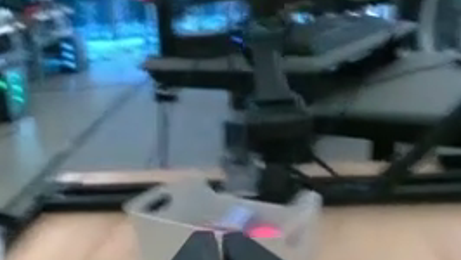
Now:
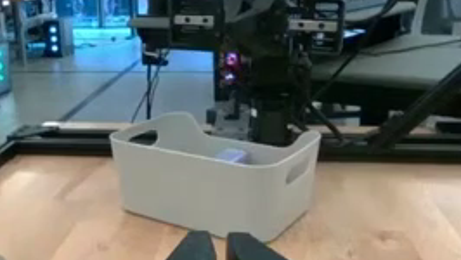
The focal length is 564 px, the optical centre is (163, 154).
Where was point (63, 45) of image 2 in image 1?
[78, 61]
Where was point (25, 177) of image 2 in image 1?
[52, 240]
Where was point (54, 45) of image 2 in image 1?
[69, 62]
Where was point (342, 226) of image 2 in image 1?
out of view
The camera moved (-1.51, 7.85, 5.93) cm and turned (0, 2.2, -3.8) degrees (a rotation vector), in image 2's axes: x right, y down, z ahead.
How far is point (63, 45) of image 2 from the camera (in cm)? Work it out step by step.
Match in image 1: (78, 61)
Lens distortion: small
Corrected for the turn = (78, 61) rotated by (0, -2.2, 3.8) degrees = (62, 54)
Parallax in y = 54 − 45 = 9 px, too small to triangulate
Depth ≈ 534.6 cm
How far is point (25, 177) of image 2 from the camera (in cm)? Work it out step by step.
Match in image 1: (52, 240)
Lens distortion: small
Corrected for the turn = (52, 240) rotated by (0, -2.2, 3.8) degrees = (24, 232)
Parallax in y = 232 − 177 = 55 px
Pixels from centre = 232 − 154 = 78 px
Depth = (focal length × move down − pixels from centre × move ahead) ÷ parallax = (564 × 7.85 − 78 × 5.93) ÷ 55 = (4427.4 − 462.54) ÷ 55 = 3964.86 ÷ 55 = 72.1 cm
